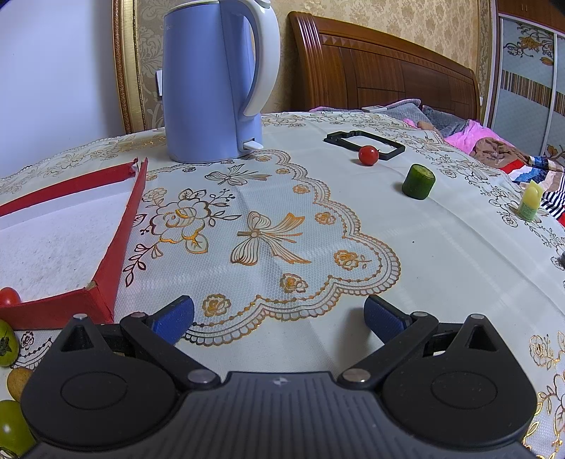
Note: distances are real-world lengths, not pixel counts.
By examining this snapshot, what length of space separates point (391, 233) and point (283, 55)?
936 millimetres

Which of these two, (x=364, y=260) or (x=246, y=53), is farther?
(x=246, y=53)

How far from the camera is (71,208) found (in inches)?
9.58

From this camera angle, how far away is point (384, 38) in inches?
36.72

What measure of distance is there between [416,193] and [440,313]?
15.7 centimetres

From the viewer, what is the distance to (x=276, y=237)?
8.27 inches

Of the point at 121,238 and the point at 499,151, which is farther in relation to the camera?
the point at 499,151

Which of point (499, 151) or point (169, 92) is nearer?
point (169, 92)

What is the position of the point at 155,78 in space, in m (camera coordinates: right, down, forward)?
(-0.387, -0.492, 0.659)

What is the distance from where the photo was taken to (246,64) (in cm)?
28.4

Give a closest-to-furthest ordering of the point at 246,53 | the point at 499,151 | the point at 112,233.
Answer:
the point at 112,233 < the point at 246,53 < the point at 499,151

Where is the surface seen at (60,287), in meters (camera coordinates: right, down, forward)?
(-0.175, 0.042, 0.156)

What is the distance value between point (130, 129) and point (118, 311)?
0.765 metres

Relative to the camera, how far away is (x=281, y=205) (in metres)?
0.248

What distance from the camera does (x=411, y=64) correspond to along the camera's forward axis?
1059 millimetres

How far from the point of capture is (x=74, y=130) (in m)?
0.659

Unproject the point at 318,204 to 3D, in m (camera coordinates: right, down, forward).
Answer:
(0.038, -0.029, 0.248)

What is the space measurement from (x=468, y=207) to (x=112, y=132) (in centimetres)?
99.8

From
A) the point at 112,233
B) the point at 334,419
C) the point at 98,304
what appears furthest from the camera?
the point at 112,233

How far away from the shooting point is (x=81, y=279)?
0.544ft

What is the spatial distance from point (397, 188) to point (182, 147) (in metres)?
0.278

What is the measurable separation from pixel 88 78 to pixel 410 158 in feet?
3.153

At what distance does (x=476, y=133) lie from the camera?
1.027 metres
